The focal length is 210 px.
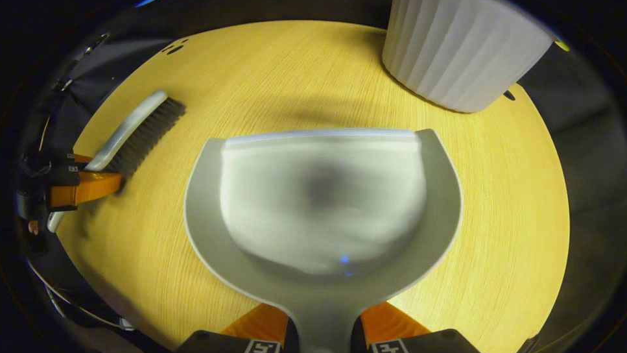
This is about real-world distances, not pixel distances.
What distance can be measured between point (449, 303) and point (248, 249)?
187mm

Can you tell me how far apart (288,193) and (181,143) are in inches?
6.19

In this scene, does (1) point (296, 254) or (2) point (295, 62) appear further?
(2) point (295, 62)

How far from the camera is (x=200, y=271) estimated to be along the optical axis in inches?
5.80

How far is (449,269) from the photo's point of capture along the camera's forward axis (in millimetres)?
136

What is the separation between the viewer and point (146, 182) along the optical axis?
0.625ft

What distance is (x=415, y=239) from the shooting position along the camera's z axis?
13.9cm

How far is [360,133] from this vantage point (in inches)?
6.65

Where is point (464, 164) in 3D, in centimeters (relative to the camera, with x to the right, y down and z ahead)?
(16.2, -2.0, 18.1)

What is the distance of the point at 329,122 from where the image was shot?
208 millimetres

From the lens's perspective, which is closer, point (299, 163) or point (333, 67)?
point (299, 163)

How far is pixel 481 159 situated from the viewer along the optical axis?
18.3 cm

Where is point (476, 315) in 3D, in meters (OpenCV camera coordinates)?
(0.161, 0.149, 0.108)

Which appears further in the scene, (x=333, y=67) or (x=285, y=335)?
(x=333, y=67)

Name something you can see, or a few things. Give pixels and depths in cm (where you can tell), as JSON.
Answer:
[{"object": "bin", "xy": [459, 45]}, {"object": "pan", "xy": [323, 201], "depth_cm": 16.5}, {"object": "table", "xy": [511, 221]}]

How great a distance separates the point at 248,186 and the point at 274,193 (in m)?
0.025

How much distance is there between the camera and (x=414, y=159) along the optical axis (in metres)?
0.167

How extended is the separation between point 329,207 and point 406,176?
73 millimetres
